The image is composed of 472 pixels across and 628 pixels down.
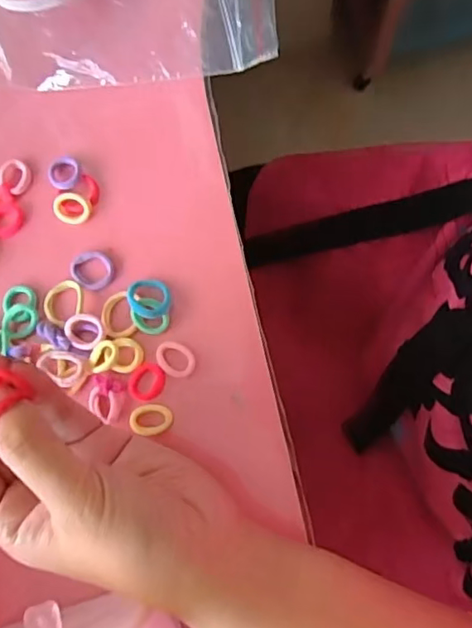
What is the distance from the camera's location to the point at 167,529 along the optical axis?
223 millimetres

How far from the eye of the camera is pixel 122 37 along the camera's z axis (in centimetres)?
31.3

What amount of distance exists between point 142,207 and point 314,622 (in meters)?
0.226

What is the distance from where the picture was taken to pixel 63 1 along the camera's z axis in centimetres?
30.8

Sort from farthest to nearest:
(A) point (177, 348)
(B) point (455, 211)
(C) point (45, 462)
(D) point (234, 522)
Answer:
(B) point (455, 211)
(A) point (177, 348)
(D) point (234, 522)
(C) point (45, 462)

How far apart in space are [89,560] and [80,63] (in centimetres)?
25.9

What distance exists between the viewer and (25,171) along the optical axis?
1.051 ft

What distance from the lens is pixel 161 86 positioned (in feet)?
1.061

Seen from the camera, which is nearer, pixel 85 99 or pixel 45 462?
pixel 45 462

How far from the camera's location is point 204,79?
0.320 meters

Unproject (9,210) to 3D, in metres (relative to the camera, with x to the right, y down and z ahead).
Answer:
(-0.128, -0.058, 0.317)

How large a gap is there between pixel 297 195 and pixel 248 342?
0.311 m

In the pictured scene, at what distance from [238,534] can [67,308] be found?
0.153 meters

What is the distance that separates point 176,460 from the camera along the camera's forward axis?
10.21 inches

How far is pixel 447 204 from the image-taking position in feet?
1.535

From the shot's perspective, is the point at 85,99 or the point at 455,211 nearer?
the point at 85,99

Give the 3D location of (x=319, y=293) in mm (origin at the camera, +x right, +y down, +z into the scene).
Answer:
(83, -21, 567)

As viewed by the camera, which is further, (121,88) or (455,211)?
(455,211)

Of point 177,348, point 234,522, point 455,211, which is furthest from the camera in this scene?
point 455,211

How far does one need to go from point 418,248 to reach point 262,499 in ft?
0.970

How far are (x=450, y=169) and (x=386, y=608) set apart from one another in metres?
0.366

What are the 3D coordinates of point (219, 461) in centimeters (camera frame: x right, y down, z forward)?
(-0.9, 7.6, 29.0)

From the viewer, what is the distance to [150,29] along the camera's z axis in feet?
1.016
